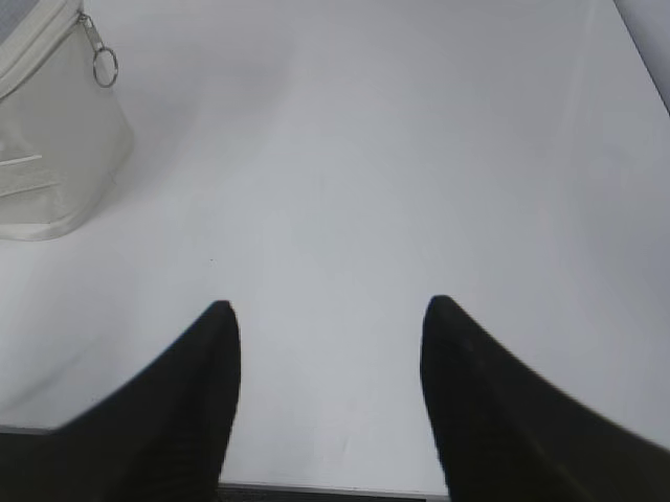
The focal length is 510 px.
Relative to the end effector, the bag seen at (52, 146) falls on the left.
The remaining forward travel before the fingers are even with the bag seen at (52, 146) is 26 centimetres.
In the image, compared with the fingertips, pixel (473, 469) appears lower.
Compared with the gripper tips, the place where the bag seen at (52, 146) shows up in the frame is higher.
